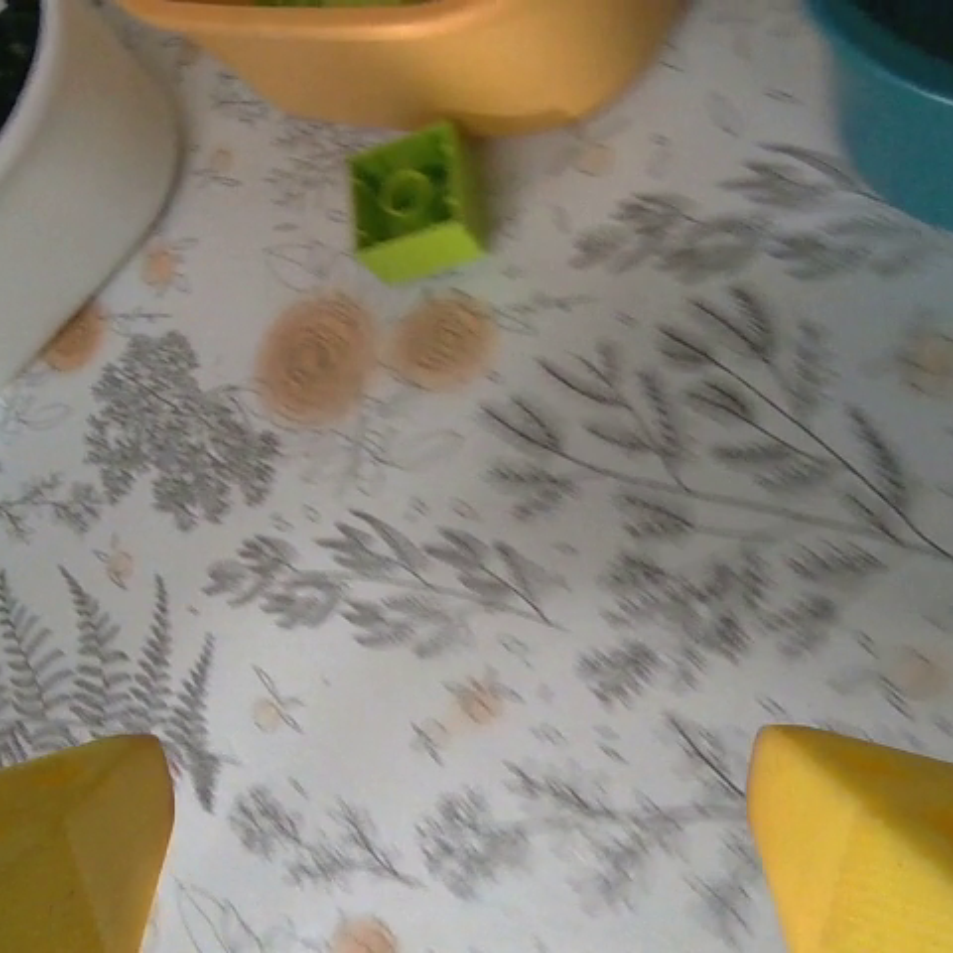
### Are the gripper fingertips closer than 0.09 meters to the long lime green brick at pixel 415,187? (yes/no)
no

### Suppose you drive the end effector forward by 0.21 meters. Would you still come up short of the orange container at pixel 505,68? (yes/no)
no

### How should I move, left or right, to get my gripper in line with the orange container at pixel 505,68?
Hmm, right.

